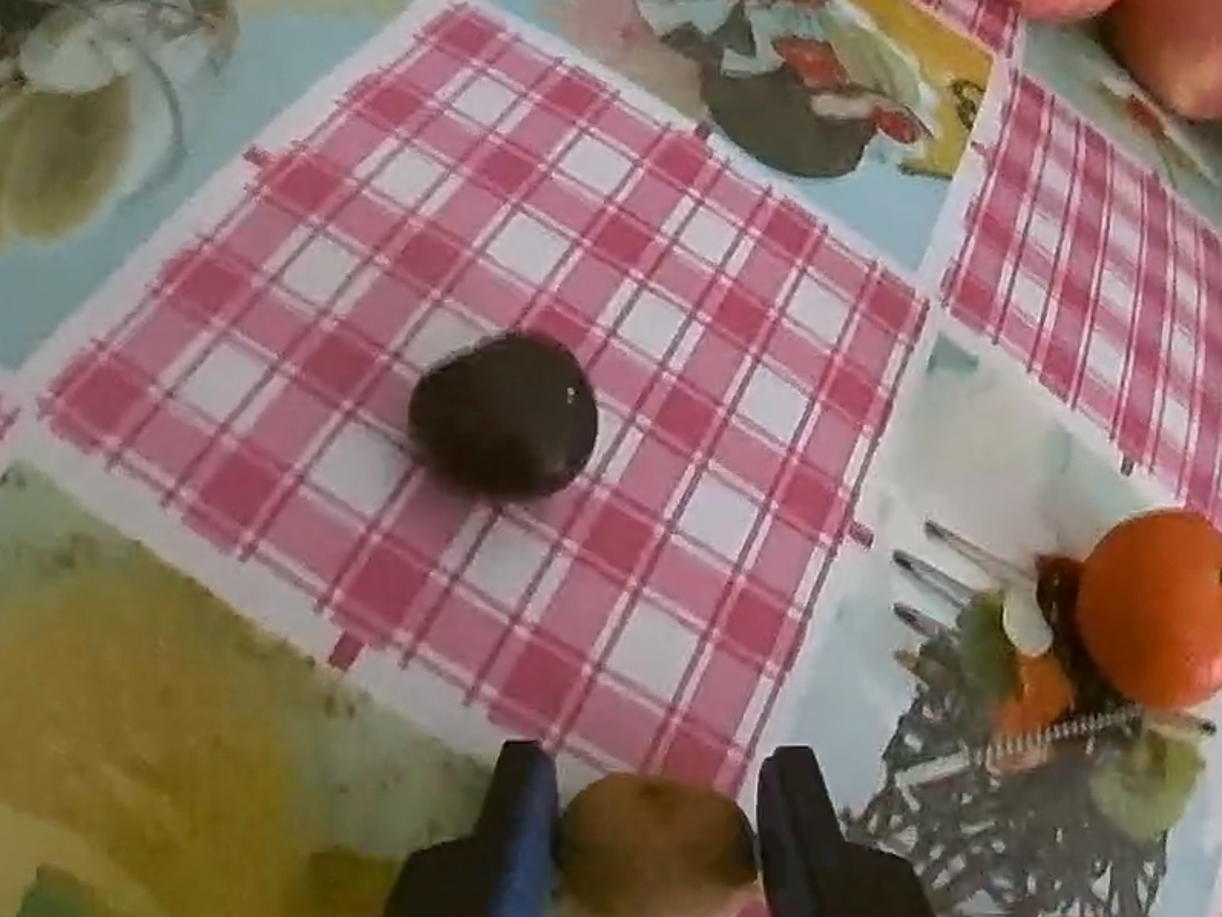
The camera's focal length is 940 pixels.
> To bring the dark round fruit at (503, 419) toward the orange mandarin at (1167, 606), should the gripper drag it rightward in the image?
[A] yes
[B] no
A
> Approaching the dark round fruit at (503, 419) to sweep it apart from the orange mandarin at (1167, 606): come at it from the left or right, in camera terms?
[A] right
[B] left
A
